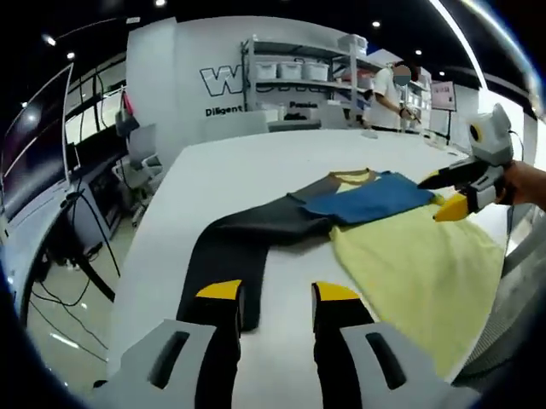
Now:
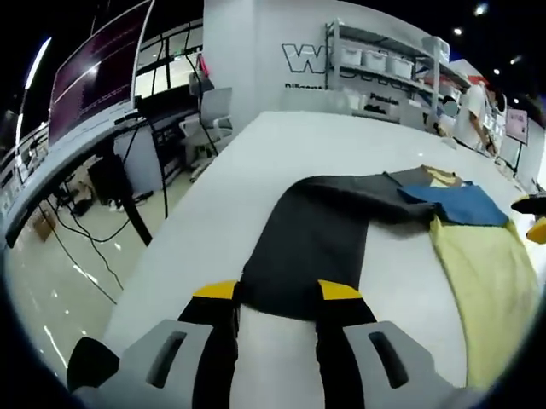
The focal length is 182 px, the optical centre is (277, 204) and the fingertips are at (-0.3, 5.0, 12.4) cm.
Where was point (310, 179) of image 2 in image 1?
[217, 222]
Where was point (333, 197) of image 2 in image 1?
[236, 235]
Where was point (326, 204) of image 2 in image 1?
[230, 242]
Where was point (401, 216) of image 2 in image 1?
[296, 238]
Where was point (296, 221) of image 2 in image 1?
[209, 263]
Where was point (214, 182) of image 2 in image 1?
[149, 238]
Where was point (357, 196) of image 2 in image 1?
[255, 230]
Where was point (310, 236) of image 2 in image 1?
[220, 274]
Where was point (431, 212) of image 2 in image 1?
[325, 225]
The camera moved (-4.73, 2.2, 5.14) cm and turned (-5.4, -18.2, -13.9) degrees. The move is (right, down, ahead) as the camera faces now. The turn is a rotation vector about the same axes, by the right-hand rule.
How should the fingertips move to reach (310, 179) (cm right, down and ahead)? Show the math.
Same point in image 1: (217, 222)
Lens distortion: too large to triangulate
Depth ~ 22.0 cm
Right of the camera = (x - centre x) * depth / focal length = (310 - 277) * 22.0 / 182 = 4.0 cm
Down from the camera = (y - centre y) * depth / focal length = (179 - 204) * 22.0 / 182 = -3.0 cm
Offset = (right, down, depth) - fingertips = (4.0, -3.0, 22.0) - (-0.3, 5.0, 12.4) = (4.3, -8.0, 9.6) cm
If I closed now, would that point be between the fingertips? no
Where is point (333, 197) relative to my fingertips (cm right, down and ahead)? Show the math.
Same point in image 1: (236, 235)
Lens distortion: too large to triangulate
Depth ~ 19.4 cm
Right of the camera ~ 6.3 cm
Down from the camera ~ -0.8 cm
Offset = (right, down, depth) - fingertips = (6.3, -0.8, 19.4) - (-0.3, 5.0, 12.4) = (6.6, -5.8, 7.0) cm
If I closed now, would that point be between the fingertips? no
